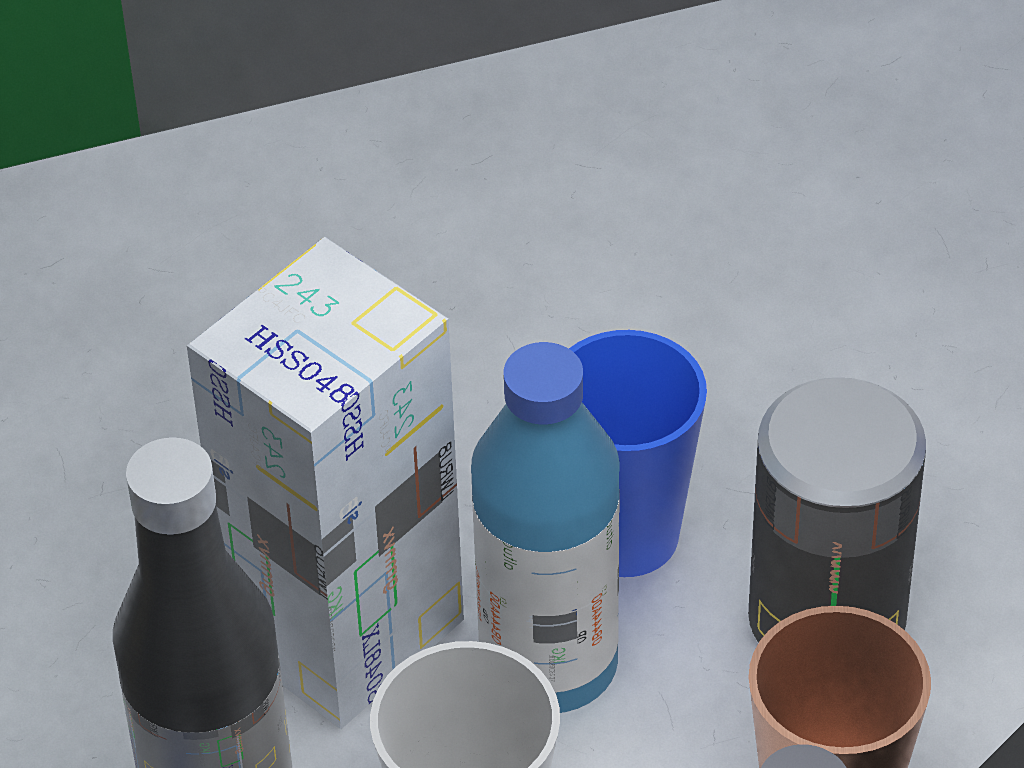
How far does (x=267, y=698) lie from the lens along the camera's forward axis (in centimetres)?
125.3

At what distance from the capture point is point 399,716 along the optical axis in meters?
1.31

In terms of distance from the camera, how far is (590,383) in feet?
4.61

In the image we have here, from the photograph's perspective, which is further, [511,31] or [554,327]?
[511,31]

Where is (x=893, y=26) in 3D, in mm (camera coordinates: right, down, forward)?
(187, -175, 1650)

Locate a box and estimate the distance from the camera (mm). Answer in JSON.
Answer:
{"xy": [336, 470], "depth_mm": 1268}

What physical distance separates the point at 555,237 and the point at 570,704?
0.879 ft

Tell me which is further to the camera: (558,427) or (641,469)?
(641,469)

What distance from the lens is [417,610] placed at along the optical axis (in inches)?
54.31

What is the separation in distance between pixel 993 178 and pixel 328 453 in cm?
45.5

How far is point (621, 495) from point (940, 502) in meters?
0.16

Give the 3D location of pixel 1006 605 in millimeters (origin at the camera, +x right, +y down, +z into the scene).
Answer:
(208, 93, 1417)

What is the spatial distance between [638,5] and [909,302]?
4.473 feet

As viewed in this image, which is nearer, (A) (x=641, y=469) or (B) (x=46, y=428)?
(A) (x=641, y=469)

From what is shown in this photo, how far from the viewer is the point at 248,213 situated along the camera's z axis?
62.03 inches

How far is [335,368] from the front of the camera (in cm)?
125.8

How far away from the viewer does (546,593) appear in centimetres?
132.4

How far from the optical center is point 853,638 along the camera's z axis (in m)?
1.30
